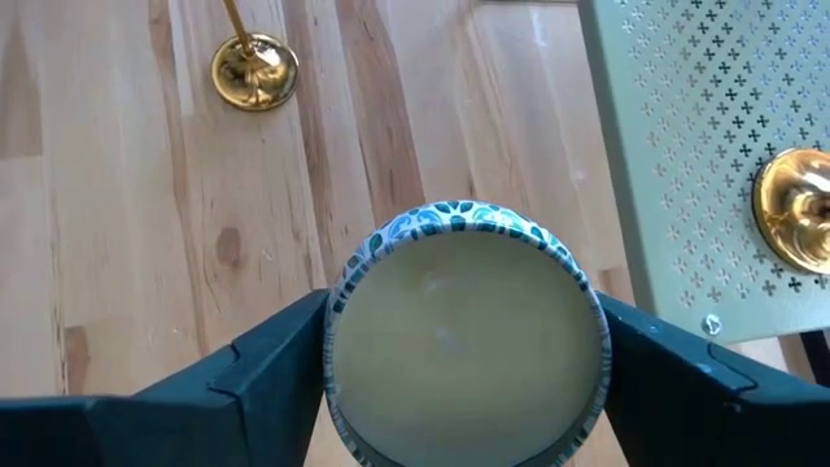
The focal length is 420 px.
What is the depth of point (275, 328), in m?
0.08
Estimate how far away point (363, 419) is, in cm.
8.6
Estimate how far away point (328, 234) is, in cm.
32.6
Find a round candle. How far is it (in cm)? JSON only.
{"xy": [468, 337], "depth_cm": 8.6}
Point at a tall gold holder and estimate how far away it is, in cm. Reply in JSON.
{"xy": [791, 193], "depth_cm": 21.0}
